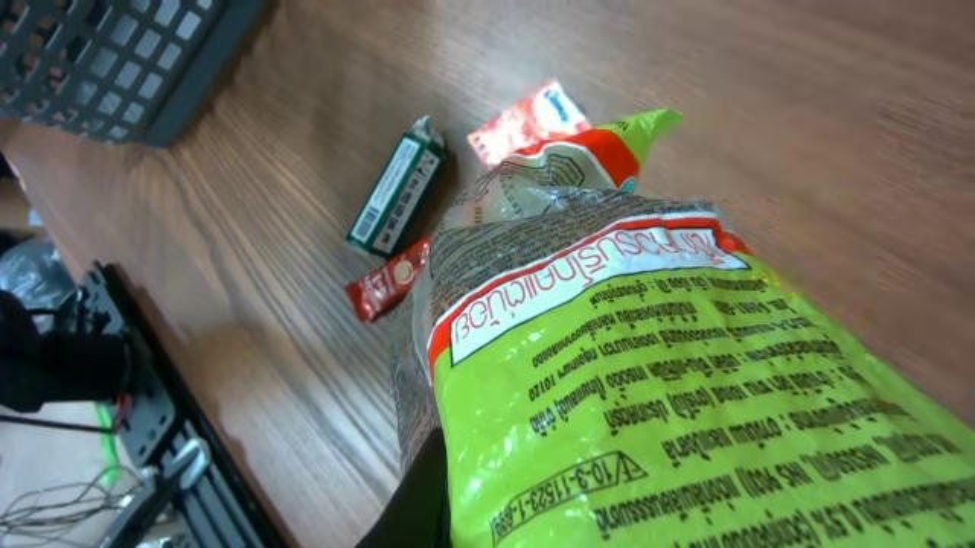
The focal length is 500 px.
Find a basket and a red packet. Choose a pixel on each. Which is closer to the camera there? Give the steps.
Basket: at (107, 54), depth ≈ 45.1 cm
Red packet: at (526, 125), depth ≈ 32.8 cm
Depths: 32.8 < 45.1
Answer: red packet
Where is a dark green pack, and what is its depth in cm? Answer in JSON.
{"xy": [393, 189], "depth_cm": 35.9}
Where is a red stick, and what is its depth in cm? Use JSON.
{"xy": [383, 282], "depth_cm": 37.6}
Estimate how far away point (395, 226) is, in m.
0.372
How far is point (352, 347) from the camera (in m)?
0.387
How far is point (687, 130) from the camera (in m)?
0.310
